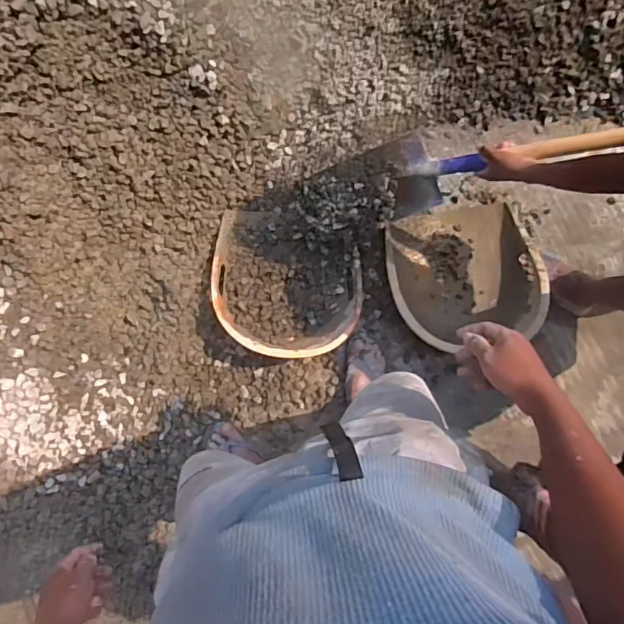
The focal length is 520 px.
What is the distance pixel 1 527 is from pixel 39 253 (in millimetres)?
679

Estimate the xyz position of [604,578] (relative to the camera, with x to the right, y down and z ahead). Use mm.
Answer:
(243, 221, 457)

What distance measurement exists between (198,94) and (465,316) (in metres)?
0.941

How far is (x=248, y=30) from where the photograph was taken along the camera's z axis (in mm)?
1229

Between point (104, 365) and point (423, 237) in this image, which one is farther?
point (423, 237)

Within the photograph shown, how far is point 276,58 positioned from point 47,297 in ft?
2.718

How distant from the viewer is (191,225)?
1376mm

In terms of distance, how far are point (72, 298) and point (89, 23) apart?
2.076 ft

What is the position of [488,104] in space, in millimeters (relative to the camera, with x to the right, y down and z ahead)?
(509, -599, 1484)

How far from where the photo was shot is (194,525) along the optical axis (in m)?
0.591

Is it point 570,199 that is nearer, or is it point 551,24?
point 551,24

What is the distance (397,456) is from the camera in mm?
574

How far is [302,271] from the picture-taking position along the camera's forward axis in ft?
4.575

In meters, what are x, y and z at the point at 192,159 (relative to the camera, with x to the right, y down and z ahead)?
(-0.313, -0.399, 1.309)

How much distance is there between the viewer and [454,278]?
4.906ft

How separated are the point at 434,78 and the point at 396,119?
0.150 meters

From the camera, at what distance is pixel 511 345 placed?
24.88 inches

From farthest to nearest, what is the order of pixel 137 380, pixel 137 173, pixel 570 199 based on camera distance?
pixel 570 199 > pixel 137 380 > pixel 137 173

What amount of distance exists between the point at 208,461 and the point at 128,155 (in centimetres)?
78.0

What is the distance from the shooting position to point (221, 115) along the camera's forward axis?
129.7 centimetres

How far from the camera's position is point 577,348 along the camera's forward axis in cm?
153.1

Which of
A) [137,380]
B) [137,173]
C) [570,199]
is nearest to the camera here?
[137,173]
